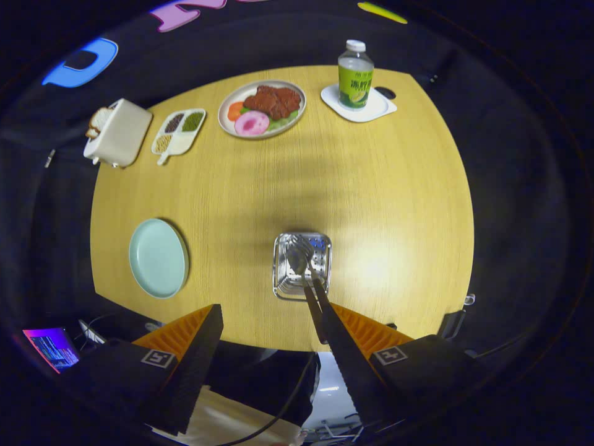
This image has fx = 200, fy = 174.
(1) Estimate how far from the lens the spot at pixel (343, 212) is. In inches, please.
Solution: 13.5
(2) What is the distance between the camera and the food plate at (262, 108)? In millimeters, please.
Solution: 363
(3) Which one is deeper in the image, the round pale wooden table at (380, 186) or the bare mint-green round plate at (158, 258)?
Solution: bare mint-green round plate
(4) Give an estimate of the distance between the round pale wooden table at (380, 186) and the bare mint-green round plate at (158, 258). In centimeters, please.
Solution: 50.8
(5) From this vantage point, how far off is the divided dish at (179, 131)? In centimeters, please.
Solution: 41.9
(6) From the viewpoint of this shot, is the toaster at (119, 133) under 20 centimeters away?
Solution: nope
